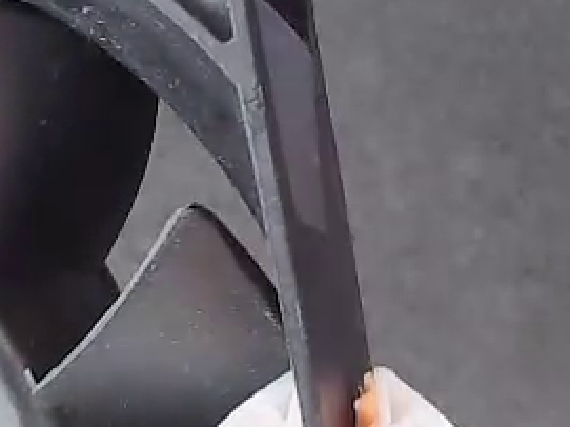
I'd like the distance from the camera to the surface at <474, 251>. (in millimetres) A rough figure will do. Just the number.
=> 241
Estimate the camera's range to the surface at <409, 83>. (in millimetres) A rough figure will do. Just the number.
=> 238
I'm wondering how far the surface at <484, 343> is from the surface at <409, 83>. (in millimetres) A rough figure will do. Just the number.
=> 58
